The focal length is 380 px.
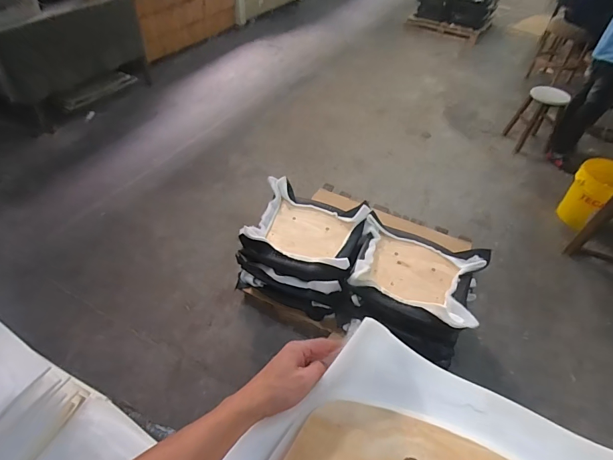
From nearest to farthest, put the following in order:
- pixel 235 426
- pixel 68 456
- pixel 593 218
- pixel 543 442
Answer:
pixel 235 426 → pixel 543 442 → pixel 68 456 → pixel 593 218

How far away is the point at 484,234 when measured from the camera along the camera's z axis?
2.52 metres

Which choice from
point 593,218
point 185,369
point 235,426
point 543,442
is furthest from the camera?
point 593,218

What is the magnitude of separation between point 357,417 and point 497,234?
233.8 cm

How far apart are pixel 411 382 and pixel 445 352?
3.530 feet

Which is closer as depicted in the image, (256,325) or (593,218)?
(256,325)

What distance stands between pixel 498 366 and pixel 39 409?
186.2cm

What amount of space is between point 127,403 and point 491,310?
1.84m

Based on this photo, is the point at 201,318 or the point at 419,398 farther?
the point at 201,318

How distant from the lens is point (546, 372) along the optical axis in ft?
6.04

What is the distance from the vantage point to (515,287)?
2166 mm

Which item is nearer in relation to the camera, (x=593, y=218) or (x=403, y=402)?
(x=403, y=402)

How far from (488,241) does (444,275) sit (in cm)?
108.4

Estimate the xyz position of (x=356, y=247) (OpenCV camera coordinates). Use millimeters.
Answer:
(223, 79, 1699)

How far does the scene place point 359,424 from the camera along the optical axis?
1.562ft

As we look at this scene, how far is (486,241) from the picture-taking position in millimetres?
2515

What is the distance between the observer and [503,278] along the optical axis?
7.040 feet

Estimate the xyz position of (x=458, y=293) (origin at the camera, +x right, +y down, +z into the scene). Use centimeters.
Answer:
(63.9, 26.6, 159.3)

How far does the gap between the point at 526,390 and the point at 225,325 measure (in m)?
1.46

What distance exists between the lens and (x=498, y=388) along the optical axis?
1.77m

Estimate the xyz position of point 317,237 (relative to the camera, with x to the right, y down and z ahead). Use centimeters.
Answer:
(5.0, 3.5, 173.0)

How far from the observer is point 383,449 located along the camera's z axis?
457mm

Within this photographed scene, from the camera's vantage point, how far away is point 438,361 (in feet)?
5.10
